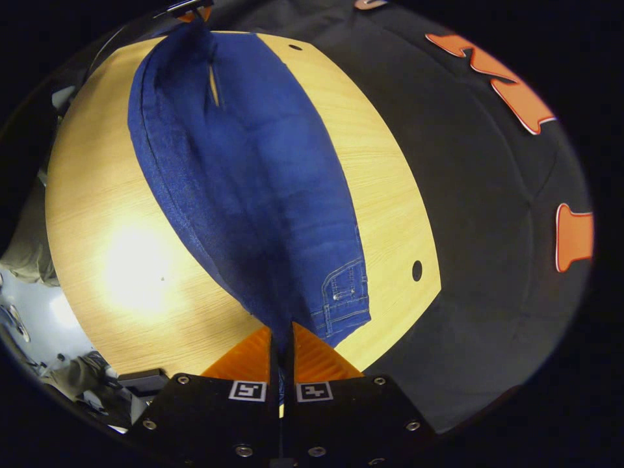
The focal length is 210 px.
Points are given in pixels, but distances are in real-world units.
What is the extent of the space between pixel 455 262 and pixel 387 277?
268mm

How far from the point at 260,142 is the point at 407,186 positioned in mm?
397

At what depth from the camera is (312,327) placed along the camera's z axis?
0.822 feet

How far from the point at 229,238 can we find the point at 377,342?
0.358 metres

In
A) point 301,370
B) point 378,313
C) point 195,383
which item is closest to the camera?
point 195,383

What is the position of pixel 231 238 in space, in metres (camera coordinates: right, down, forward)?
(-0.085, 0.005, 0.207)

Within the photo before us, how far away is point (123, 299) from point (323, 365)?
0.673 feet

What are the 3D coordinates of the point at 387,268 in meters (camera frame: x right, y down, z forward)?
(0.148, 0.074, 0.385)

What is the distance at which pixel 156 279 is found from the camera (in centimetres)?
16.3

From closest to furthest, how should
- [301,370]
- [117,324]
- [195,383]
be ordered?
[195,383] → [301,370] → [117,324]

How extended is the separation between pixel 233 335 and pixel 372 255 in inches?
10.52

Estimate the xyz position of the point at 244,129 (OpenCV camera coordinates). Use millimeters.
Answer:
(-83, -158, 233)

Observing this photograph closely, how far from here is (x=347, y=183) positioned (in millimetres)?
354

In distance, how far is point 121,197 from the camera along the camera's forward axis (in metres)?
0.148

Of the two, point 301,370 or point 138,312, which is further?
point 138,312

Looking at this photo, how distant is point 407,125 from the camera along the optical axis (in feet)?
1.435

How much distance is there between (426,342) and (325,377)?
2.046 feet

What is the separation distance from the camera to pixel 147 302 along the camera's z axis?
153 millimetres

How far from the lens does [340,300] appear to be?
28.5 cm

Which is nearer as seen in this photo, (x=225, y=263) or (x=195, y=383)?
(x=195, y=383)

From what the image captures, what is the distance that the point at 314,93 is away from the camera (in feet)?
1.223

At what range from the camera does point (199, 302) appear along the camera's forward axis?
0.608ft
